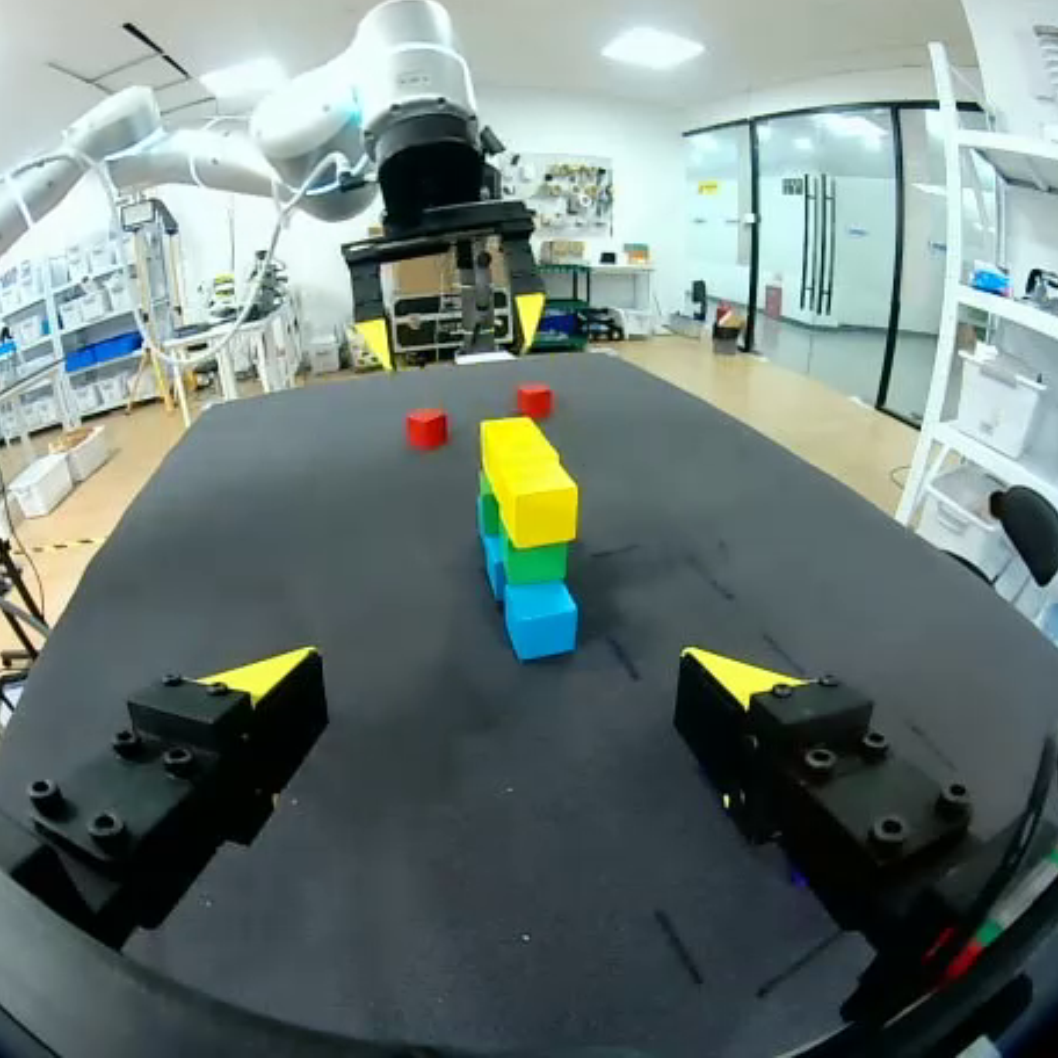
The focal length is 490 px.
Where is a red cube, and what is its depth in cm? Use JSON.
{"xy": [537, 397], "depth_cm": 54.5}
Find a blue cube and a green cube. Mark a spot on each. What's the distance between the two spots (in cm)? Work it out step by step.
Blue cube: pixel (541, 616), depth ≈ 23.0 cm
Green cube: pixel (527, 564), depth ≈ 24.3 cm
Offset across the image ≈ 2.4 cm
Depth offset = 24.3 − 23.0 = 1.3 cm
Total distance = √(offset across the image² + depth offset²) = √(2.4² + 1.3²) = 2.7 cm
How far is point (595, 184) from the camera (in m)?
4.076
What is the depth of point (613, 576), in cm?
30.0
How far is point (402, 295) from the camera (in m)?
3.675
